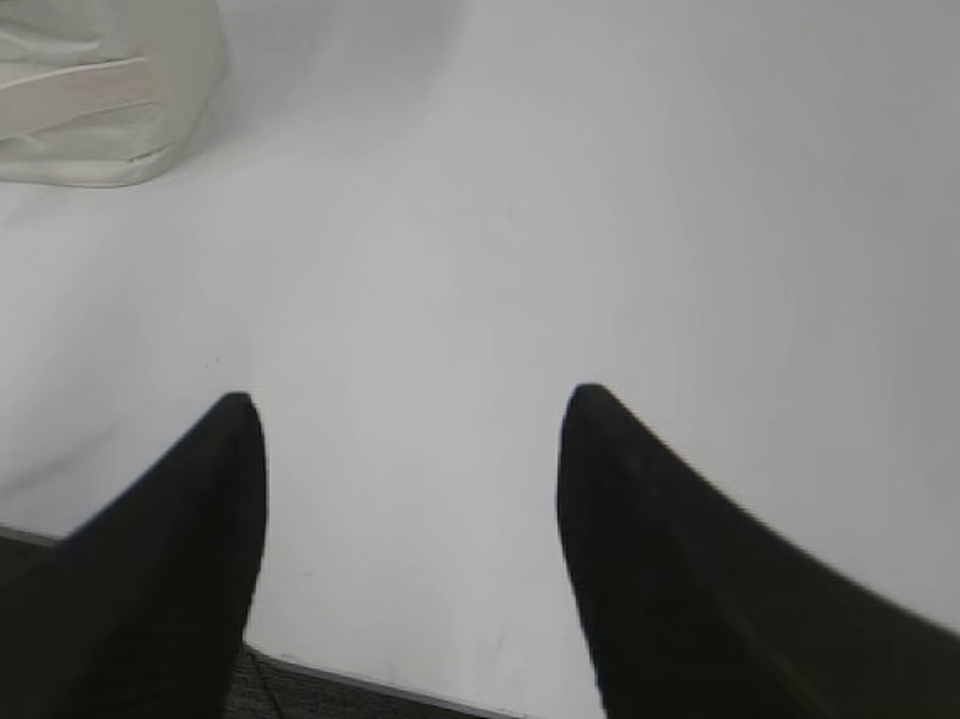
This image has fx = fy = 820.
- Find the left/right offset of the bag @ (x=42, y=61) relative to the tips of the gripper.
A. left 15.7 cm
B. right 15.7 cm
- A
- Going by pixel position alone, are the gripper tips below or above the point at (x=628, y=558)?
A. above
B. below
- A
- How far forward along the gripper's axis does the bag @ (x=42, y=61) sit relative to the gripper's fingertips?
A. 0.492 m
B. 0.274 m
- B
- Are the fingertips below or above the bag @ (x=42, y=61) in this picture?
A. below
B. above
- A
